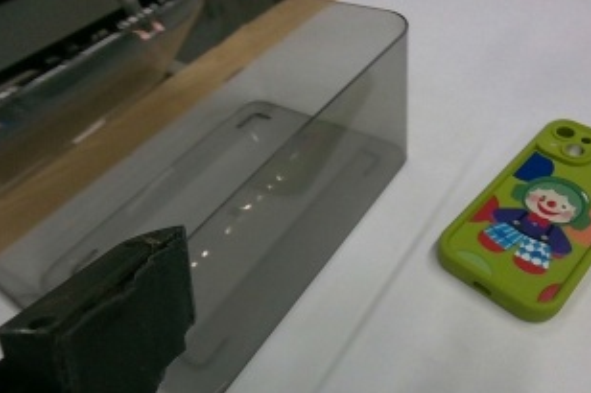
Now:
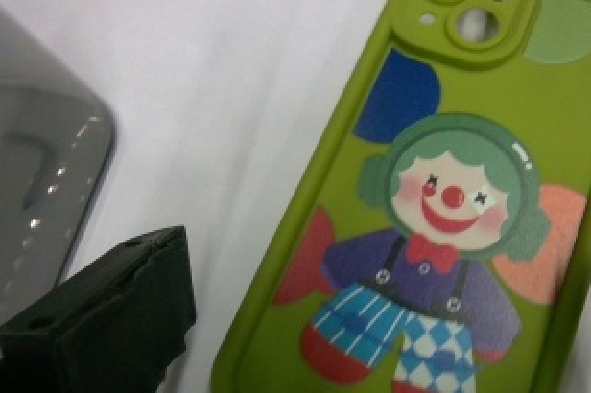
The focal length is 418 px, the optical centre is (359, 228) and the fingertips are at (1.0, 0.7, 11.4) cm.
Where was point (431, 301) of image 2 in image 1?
[535, 234]
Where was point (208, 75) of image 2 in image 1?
[449, 147]
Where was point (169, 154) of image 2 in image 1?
[427, 170]
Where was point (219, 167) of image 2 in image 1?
[448, 179]
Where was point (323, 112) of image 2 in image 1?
[499, 167]
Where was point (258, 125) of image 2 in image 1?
[468, 168]
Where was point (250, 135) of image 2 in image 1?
[464, 171]
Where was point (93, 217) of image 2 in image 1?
[390, 184]
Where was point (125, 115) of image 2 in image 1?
[410, 154]
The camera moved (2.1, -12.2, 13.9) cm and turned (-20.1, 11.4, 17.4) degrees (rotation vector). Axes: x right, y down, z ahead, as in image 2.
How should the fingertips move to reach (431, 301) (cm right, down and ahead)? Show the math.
In image 1: (535, 234)
Lens distortion: small
With the camera's turn undone = (535, 234) rotated by (20.1, -11.4, -17.4) degrees = (425, 45)
Disparity in y = 45 − 301 = -256 px
Pixels from centre = 45 − 228 = -183 px
Depth = (focal length × move down − pixels from centre × move ahead) ÷ disparity = (418 × (-12.2) − (-183) × 13.9) ÷ (-256) = (-5099.6 − (-2543.7)) ÷ (-256) = -2555.9 ÷ (-256) = 10.0 cm
Right of the camera = (x − centre x) × depth ÷ focal length = (431 − 359) × 10.0 ÷ 418 = 1.7 cm
Down from the camera = (y − centre y) × depth ÷ focal length = (301 − 228) × 10.0 ÷ 418 = 1.7 cm
From the fingertips = (right, down, depth) − fingertips = (1.7, 1.7, 10.0) − (1.0, 0.7, 11.4) = (0.7, 1.0, -1.4) cm
Between the fingers? yes
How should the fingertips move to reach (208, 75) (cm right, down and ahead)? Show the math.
In image 1: (449, 147)
Lens distortion: small
With the camera's turn undone = (449, 147) rotated by (20.1, -11.4, -17.4) degrees = (316, -33)
Disparity in x = 316 − 208 = 108 px
Pixels from centre = 316 − 359 = -43 px
Depth = (focal length × move right − pixels from centre × move ahead) ÷ disparity = (418 × 2.1 − (-43) × 13.9) ÷ 108 = (877.8 − (-597.7)) ÷ 108 = 1475.5 ÷ 108 = 13.7 cm
Right of the camera = (x − centre x) × depth ÷ focal length = (208 − 359) × 13.7 ÷ 418 = -4.9 cm
Down from the camera = (y − centre y) × depth ÷ focal length = (75 − 228) × 13.7 ÷ 418 = -5.0 cm
From the fingertips = (right, down, depth) − fingertips = (-4.9, -5.0, 13.7) − (1.0, 0.7, 11.4) = (-5.9, -5.7, 2.3) cm
Between the fingers? no
